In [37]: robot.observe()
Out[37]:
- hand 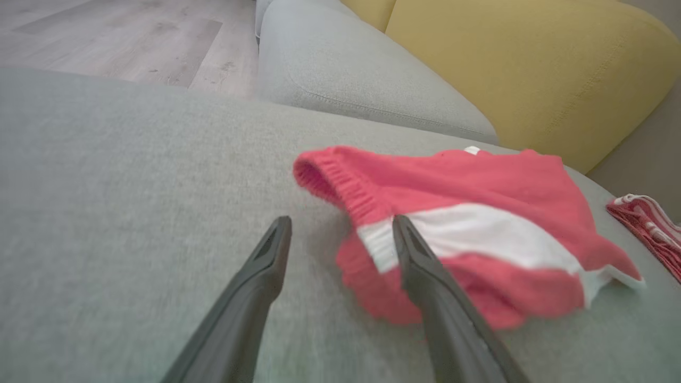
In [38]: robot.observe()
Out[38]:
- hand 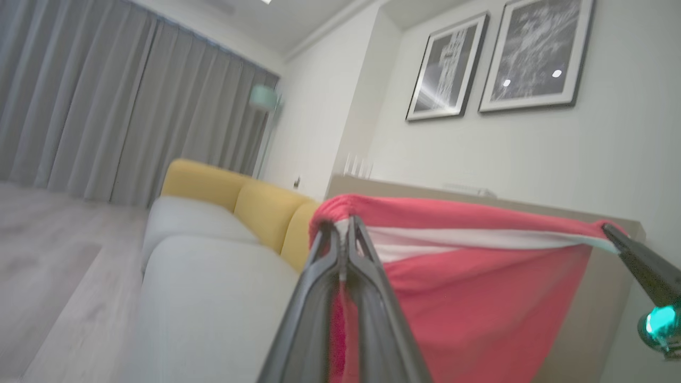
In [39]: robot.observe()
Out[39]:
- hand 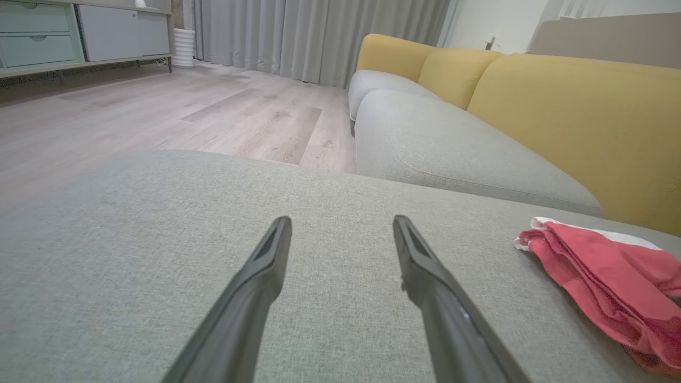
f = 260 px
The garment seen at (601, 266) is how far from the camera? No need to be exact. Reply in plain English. Its depth is about 20 cm.
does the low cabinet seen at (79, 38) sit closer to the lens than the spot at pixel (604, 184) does no
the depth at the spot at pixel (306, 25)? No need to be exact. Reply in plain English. The depth is 304 cm.
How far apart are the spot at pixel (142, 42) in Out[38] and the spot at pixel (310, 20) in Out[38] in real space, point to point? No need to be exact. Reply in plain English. That's roughly 175 cm.
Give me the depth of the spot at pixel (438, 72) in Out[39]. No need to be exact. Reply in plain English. 202 cm.
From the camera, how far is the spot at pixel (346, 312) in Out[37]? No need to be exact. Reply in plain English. Estimated at 13 cm.
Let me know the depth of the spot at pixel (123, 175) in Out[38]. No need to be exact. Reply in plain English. Looks like 268 cm.
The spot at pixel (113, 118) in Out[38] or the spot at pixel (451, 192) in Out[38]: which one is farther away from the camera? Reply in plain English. I think the spot at pixel (113, 118) in Out[38].
